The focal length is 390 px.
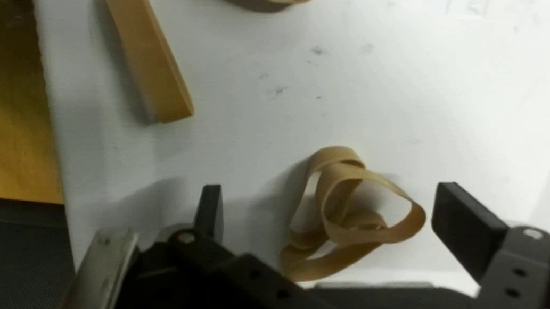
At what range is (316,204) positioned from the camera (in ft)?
0.606

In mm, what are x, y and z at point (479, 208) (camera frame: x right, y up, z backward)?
(69, -18, -134)

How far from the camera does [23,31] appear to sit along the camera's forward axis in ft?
0.959

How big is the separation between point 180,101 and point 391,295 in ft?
0.343

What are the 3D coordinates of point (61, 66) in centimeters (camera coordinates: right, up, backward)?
(-8.6, 3.5, -15.5)

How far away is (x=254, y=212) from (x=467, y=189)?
10.4 cm

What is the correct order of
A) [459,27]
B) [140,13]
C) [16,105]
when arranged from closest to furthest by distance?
[140,13] → [459,27] → [16,105]

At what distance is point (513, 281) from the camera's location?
88 mm

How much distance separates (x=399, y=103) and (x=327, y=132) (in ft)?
0.108

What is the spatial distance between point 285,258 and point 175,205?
0.060 meters

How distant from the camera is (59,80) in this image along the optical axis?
0.157 metres

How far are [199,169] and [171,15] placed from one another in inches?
2.66

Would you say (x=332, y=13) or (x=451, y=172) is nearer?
(x=332, y=13)

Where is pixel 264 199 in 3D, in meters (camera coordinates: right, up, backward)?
(-0.005, -0.022, -0.188)

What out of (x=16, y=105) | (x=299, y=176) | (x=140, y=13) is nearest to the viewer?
(x=140, y=13)

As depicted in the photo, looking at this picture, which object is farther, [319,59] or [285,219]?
[285,219]

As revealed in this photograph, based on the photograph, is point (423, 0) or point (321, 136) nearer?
point (423, 0)

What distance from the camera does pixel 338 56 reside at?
16.2cm

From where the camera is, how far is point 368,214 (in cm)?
19.3

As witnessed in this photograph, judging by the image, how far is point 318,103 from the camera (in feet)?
0.559

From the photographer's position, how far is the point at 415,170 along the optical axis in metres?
0.187

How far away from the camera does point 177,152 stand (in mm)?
175

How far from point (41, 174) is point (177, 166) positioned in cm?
23.4
